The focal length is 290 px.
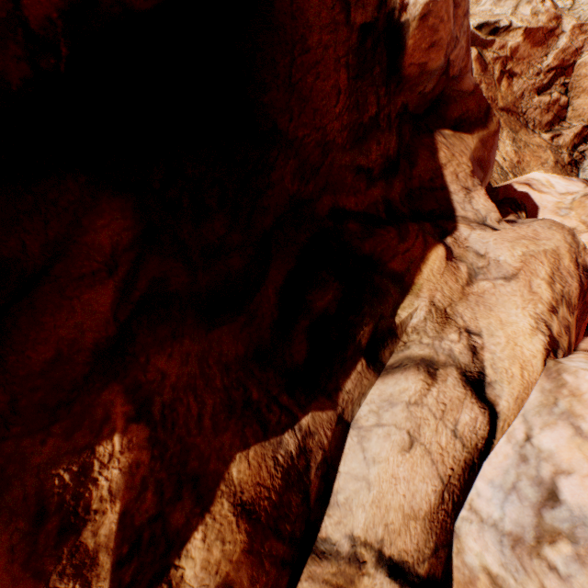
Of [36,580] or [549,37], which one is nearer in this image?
[36,580]

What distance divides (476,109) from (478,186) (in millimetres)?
2231

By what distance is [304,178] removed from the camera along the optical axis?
4.80 meters

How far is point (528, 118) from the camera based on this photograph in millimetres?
17328

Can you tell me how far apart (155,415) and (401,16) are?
709 cm

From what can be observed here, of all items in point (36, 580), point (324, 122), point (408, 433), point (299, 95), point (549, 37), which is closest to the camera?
point (36, 580)

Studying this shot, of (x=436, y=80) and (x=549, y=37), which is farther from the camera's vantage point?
(x=549, y=37)

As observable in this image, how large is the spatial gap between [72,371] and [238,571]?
2216 millimetres

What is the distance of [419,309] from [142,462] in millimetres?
3920

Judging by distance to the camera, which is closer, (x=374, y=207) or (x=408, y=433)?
(x=408, y=433)

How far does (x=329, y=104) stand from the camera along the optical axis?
15.5 ft

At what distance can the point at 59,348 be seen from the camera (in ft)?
7.63

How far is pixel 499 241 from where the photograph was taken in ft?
16.8

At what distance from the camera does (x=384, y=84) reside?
547cm

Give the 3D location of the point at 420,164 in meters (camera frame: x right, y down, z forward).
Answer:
(2.60, -2.65, 6.04)

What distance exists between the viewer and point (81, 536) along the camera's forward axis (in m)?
2.08

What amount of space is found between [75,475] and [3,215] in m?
2.10

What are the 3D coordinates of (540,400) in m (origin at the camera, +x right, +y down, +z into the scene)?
(3.30, 1.42, 3.93)

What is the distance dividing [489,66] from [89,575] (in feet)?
75.3

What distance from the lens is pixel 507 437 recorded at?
389cm

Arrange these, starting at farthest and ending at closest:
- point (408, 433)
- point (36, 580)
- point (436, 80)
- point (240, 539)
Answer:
point (436, 80) > point (408, 433) > point (240, 539) > point (36, 580)

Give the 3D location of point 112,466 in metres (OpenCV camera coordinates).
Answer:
(-1.36, 1.30, 2.21)

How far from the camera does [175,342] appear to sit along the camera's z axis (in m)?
2.82
